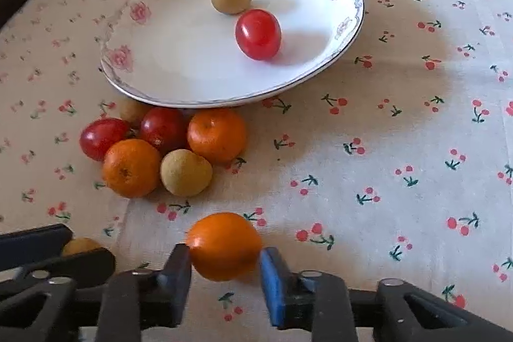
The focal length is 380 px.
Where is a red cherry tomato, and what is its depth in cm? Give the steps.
Pixel: (256, 26)
Edges: (235, 34), (281, 34)
Size in pixels = 281 - 235 = 46 px
True size ≈ 2.9 cm
Distance = focal length * true size / size in pixels = 380 * 2.9 / 46 = 24.0 cm
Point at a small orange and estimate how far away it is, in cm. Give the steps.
Pixel: (225, 246)
Edges: (211, 215), (237, 276)
Size in pixels = sqrt((237 - 211)^2 + (276 - 215)^2) = 66 px
True size ≈ 2.6 cm
Distance = focal length * true size / size in pixels = 380 * 2.6 / 66 = 15.0 cm
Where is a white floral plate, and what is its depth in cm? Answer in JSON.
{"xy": [169, 49], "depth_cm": 27.0}
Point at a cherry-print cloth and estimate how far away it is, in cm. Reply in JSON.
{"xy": [456, 159], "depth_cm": 18.5}
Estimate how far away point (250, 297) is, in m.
0.179
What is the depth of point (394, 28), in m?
0.243
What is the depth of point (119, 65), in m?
0.244
